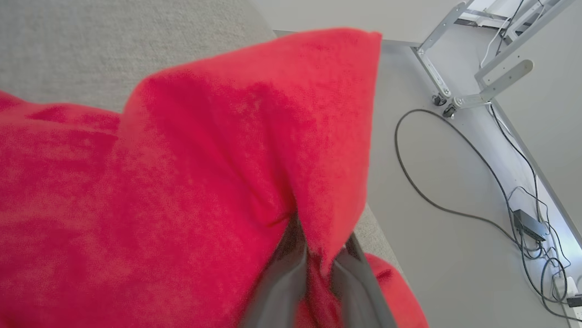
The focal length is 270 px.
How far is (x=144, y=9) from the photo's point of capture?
20.9 centimetres

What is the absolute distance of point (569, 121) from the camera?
0.610m

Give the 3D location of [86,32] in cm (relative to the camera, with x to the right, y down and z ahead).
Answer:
(-12.7, -8.2, 17.9)

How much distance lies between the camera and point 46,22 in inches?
6.77

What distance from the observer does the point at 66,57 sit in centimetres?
16.5

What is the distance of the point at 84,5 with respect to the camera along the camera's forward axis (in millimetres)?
190

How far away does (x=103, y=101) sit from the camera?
161 millimetres

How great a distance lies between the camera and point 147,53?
0.614 feet

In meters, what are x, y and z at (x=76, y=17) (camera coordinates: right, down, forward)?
(-0.137, -0.094, 0.182)

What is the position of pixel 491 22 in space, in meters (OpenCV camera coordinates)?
(0.698, -0.493, 0.884)

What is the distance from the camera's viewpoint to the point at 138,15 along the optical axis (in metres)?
0.202

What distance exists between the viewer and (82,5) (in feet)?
0.621

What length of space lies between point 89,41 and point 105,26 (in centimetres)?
1.8
